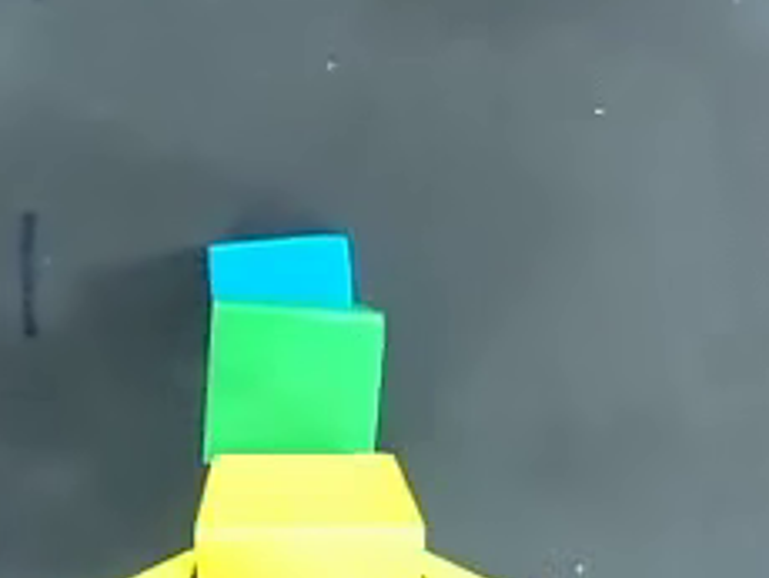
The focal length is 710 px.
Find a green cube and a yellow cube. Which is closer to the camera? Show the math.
Green cube: at (292, 372), depth ≈ 12.2 cm
Yellow cube: at (309, 539), depth ≈ 9.4 cm
Comparison: 9.4 < 12.2
Closer to the camera: yellow cube
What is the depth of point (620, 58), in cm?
18.5
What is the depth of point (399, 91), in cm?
18.0
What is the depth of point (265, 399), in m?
0.122
